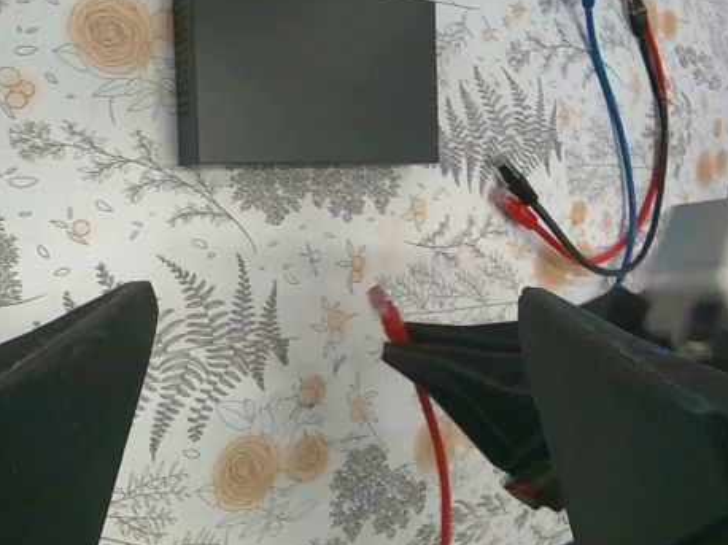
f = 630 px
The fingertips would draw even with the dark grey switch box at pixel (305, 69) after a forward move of 188 mm.
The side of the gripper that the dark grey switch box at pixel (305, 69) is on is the left.
